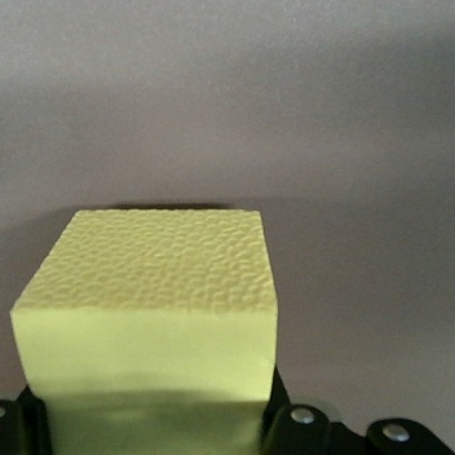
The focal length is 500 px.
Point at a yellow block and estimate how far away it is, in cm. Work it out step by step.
Position in the image: (146, 314)
Edges: (20, 354), (274, 354)
Size in pixels = 274 - 20 = 254 px
Actual size ≈ 5.8 cm
Depth = focal length * actual size / size in pixels = 500 * 5.8 / 254 = 11.4 cm
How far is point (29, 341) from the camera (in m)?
0.113
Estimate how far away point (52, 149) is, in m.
0.170
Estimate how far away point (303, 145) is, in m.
0.176
